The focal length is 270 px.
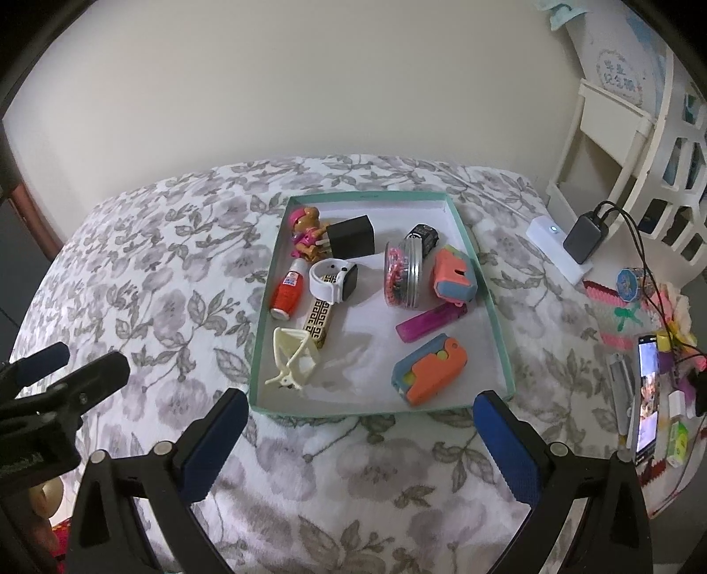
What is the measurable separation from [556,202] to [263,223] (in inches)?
23.67

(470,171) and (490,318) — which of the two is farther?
(470,171)

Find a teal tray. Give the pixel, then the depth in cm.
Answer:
(380,411), 23.1 cm

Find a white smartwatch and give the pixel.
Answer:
(333, 280)

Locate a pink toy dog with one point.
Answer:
(306, 234)

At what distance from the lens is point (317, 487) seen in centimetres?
19.5

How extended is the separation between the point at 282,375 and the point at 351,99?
0.501 meters

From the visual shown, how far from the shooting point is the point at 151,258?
358mm

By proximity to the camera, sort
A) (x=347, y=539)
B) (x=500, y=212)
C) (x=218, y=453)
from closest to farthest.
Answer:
(x=218, y=453)
(x=347, y=539)
(x=500, y=212)

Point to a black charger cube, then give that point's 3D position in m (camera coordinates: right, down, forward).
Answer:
(351,243), at (-0.007, -0.078, 0.307)

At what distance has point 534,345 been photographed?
0.259 meters

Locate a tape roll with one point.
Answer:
[632,280]

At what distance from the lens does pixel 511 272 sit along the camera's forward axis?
12.41 inches

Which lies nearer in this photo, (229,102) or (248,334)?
(248,334)

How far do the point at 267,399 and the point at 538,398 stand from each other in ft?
0.894

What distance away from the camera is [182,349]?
268mm

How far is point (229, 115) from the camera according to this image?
0.429 m

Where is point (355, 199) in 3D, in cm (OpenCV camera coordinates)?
(-0.5, -16.1, 37.1)

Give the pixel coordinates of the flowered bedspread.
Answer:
[176, 287]

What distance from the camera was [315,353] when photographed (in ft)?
0.799

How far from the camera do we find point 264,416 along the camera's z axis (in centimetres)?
23.1

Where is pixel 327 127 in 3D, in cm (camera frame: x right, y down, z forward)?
(-6.3, -37.2, 45.8)

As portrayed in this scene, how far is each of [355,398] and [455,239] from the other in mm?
243
